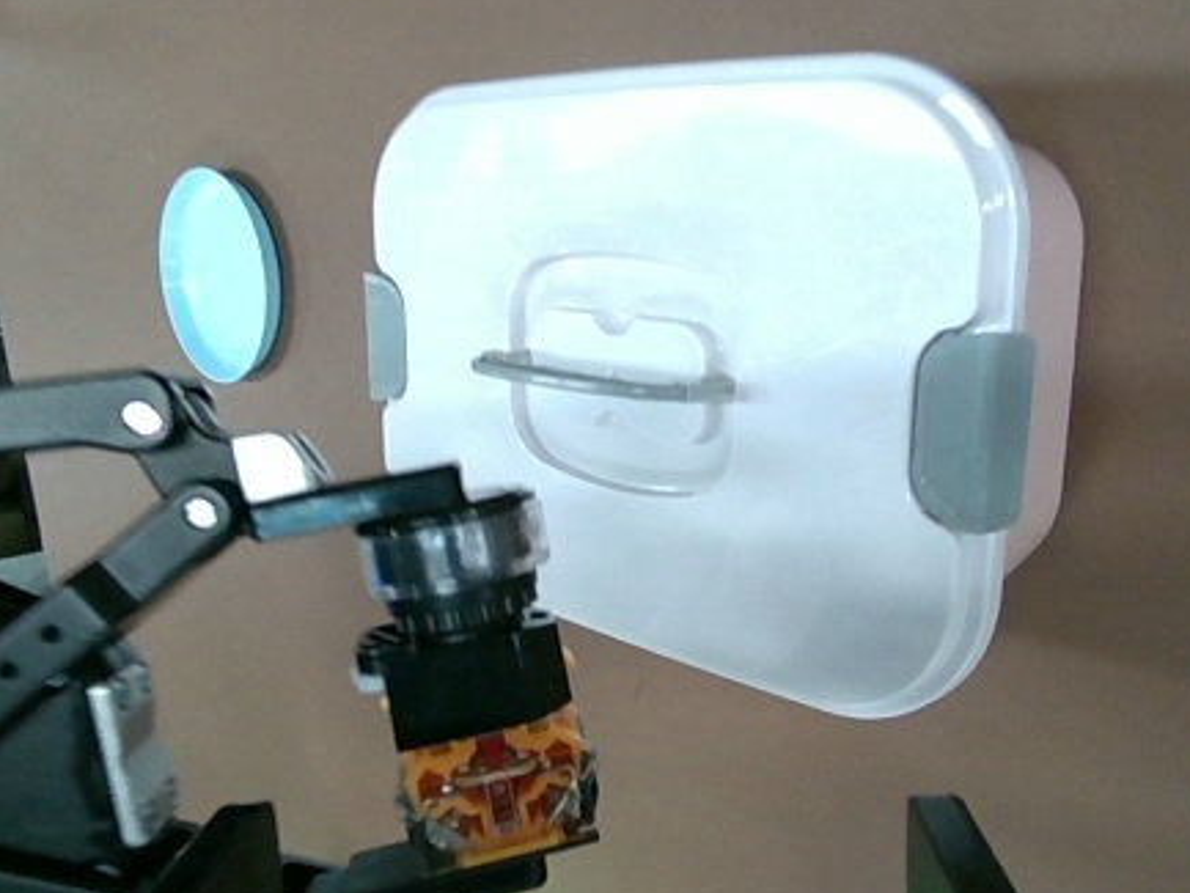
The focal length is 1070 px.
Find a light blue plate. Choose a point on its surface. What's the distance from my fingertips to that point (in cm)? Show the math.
Where the fingertips would meet: pixel (593, 817), depth ≈ 16.4 cm
Light blue plate: pixel (221, 248), depth ≈ 91.7 cm
Ahead = object depth - fingertip depth = 91.7 - 16.4 = 75.3 cm
Right of the fingertips ≈ -37.2 cm
Down from the fingertips ≈ -21.7 cm
Straight-line distance = sqrt(ahead^2 + right^2 + down^2) = sqrt(75.3^2 + (-37.2)^2 + (-21.7)^2) = 86.7 cm
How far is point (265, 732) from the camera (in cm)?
105.9
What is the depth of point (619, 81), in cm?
41.7
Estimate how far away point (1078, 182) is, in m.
0.46
